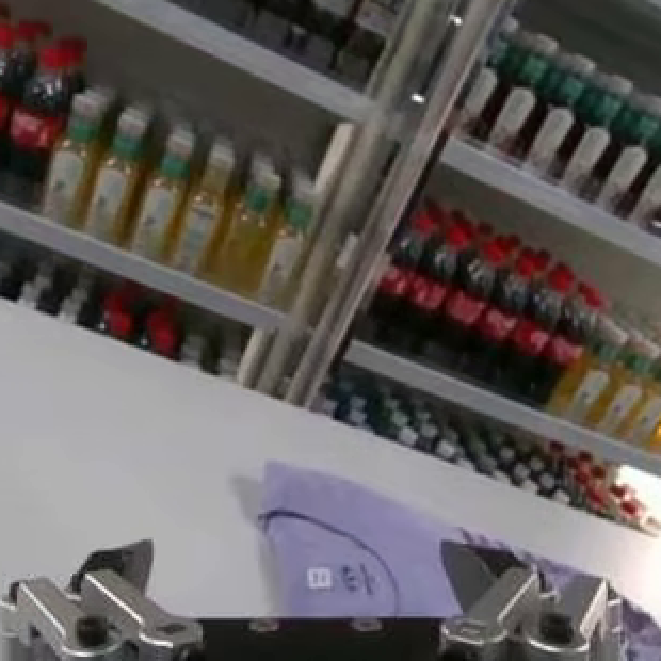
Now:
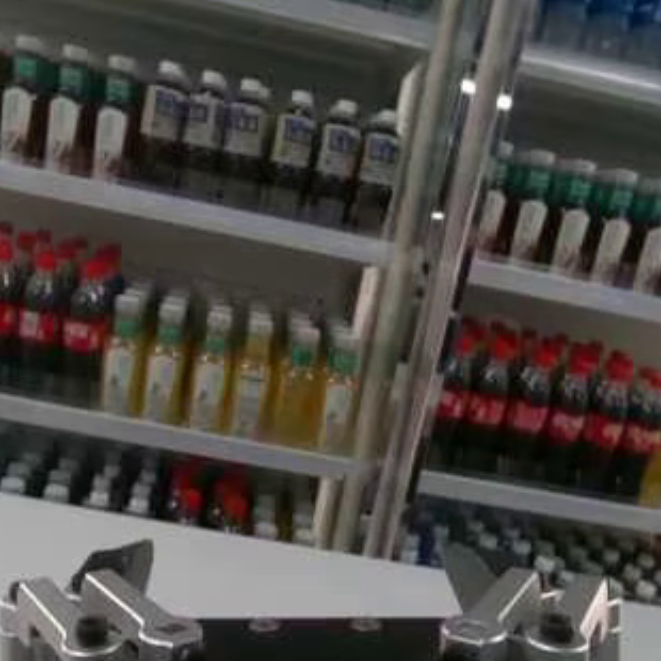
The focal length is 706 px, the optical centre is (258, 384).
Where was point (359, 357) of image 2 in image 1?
[315, 214]
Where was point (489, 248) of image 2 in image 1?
[468, 129]
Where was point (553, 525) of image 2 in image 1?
[462, 416]
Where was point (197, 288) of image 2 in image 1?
[162, 107]
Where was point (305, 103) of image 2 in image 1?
out of view
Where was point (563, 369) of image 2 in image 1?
[509, 270]
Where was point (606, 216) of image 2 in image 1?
[590, 122]
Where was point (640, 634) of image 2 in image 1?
[519, 515]
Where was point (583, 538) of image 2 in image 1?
[486, 432]
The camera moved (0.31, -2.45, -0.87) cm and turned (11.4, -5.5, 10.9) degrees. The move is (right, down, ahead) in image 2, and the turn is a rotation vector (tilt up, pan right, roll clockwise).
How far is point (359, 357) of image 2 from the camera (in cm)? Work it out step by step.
In image 1: (315, 214)
Lens distortion: small
With the camera's turn undone = (315, 214) rotated by (-11.4, 5.5, -10.9) degrees = (362, 342)
Disparity in y = 342 - 357 = -15 px
Pixels from centre = 342 - 384 = -42 px
Depth = (focal length · move down - pixels from centre · move ahead) / disparity = (706 · (-2.45) - (-42) · (-0.87)) / (-15) = (-1729.7 - 36.54) / (-15) = -1766.24 / (-15) = 117.7 cm
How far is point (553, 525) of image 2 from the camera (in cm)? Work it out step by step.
In image 1: (462, 416)
Lens distortion: small
With the camera's turn undone = (462, 416) rotated by (-11.4, 5.5, -10.9) degrees = (560, 514)
Disparity in y = 514 - 525 = -11 px
Pixels from centre = 514 - 384 = 130 px
Depth = (focal length · move down - pixels from centre · move ahead) / disparity = (706 · (-2.45) - 130 · (-0.87)) / (-11) = (-1729.7 - (-113.1)) / (-11) = -1616.6 / (-11) = 147.0 cm
